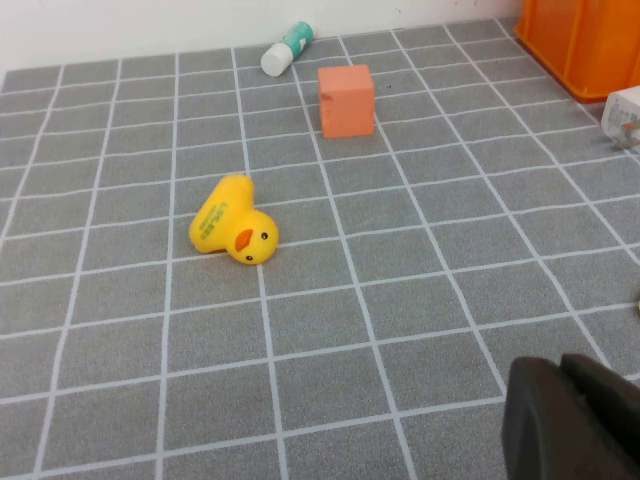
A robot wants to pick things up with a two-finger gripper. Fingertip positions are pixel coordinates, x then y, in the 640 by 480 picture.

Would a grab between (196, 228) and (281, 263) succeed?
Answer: Yes

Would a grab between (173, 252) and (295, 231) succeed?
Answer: Yes

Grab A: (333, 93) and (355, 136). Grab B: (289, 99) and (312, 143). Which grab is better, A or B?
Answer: A

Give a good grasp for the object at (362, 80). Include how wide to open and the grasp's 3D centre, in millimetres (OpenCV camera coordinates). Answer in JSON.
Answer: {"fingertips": [[306, 116], [385, 111]], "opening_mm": 57, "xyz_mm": [21, -98, 439]}

